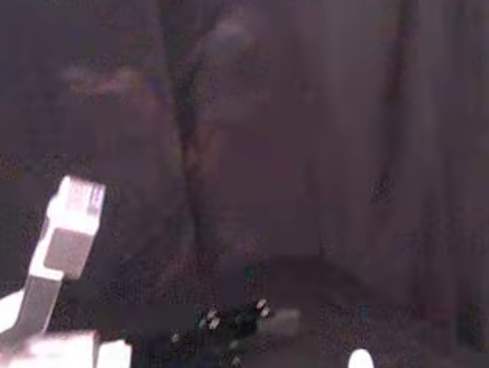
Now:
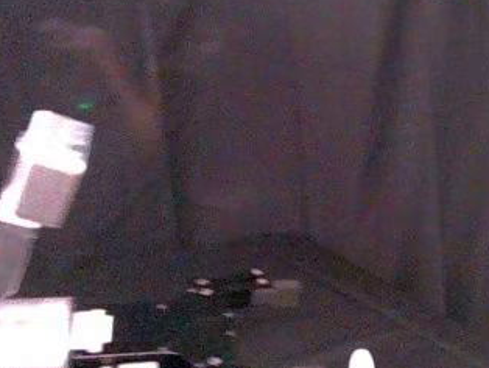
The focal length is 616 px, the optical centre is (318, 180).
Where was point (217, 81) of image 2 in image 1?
[231, 118]
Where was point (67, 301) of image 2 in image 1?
[92, 335]
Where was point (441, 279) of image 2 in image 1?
[453, 297]
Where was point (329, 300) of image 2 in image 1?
[339, 322]
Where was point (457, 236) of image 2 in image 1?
[466, 255]
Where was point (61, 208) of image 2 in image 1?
[81, 261]
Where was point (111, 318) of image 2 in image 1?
[130, 350]
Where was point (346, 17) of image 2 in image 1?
[350, 52]
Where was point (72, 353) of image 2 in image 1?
out of view
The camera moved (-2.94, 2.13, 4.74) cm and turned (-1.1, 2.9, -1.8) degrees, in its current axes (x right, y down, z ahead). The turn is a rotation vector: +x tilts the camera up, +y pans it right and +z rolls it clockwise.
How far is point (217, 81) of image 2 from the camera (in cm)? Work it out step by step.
Same point in image 1: (231, 118)
Lens distortion: small
Without the rotation = (231, 118) rotated by (1.1, -2.9, 1.8) degrees = (201, 102)
Shift in y = 102 − 81 = 21 px
Pixels from centre = 102 − 180 = -78 px
Depth = (focal length × move down − pixels from centre × move ahead) / shift = (616 × 2.13 − (-78) × 4.74) / 21 = (1312.08 − (-369.72)) / 21 = 1681.8 / 21 = 80.1 cm
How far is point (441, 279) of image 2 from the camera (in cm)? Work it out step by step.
Same point in image 1: (453, 297)
Lens distortion: small
Without the rotation = (453, 297) rotated by (1.1, -2.9, 1.8) degrees = (417, 287)
Shift in x = 417 − 441 = -24 px
Pixels from centre = 417 − 318 = 99 px
Depth = (focal length × move right − pixels from centre × move ahead) / shift = (616 × (-2.94) − 99 × 4.74) / (-24) = (-1811.04 − 469.26) / (-24) = -2280.3 / (-24) = 95.0 cm
